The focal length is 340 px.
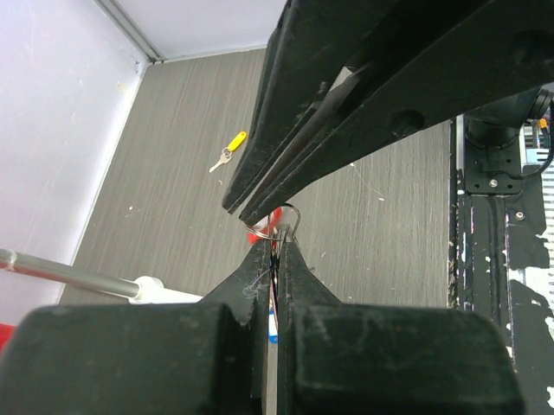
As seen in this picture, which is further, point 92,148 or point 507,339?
point 92,148

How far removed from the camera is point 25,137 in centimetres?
63.0

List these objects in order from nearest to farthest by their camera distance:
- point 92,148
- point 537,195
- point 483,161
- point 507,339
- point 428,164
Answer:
point 507,339 < point 537,195 < point 483,161 < point 428,164 < point 92,148

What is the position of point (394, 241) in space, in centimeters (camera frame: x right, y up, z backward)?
(17.1, -4.8, -49.5)

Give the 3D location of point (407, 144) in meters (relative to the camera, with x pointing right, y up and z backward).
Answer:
(0.209, 0.103, -0.543)

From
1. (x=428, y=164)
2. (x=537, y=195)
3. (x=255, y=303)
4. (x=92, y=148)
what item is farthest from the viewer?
(x=92, y=148)

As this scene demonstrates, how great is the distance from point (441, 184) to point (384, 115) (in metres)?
0.466

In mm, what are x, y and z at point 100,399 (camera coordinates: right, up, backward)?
(-16, -17, -30)

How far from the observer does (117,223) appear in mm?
696

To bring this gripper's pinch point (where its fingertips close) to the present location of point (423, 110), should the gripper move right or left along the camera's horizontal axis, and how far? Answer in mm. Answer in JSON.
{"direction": "right", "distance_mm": 39}

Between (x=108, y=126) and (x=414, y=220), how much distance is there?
701 millimetres

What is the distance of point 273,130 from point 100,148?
79.5cm

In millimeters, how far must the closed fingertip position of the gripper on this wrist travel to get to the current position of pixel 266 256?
29

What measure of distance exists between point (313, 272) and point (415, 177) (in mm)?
214

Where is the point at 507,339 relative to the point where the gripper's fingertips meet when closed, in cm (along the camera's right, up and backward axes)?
(28.1, -14.1, -25.5)

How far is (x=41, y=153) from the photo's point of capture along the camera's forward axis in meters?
0.658

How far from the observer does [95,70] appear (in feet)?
2.482

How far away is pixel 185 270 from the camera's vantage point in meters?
0.598

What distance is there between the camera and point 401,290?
46.8cm

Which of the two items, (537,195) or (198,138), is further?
(198,138)

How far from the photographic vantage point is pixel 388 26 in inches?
3.29

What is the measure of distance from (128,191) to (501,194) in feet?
2.224

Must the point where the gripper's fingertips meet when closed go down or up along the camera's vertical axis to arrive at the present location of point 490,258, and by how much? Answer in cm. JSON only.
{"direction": "down", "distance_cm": 4.8}

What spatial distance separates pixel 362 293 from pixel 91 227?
1.882ft

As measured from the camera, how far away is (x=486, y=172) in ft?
1.568

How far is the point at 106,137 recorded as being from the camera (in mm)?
790

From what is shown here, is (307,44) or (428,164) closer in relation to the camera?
(307,44)
